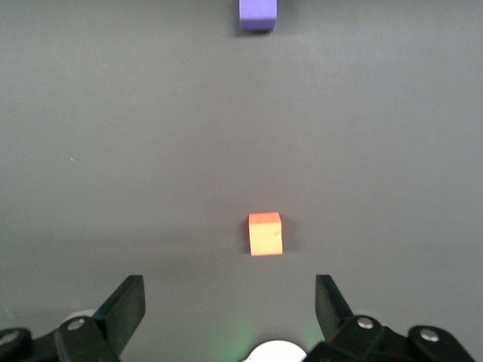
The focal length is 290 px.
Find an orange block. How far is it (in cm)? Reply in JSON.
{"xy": [265, 234], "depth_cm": 55.5}
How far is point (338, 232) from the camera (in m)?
0.609
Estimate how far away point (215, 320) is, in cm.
65.4
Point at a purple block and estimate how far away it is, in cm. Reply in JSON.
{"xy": [257, 15], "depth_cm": 48.9}
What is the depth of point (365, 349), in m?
0.092
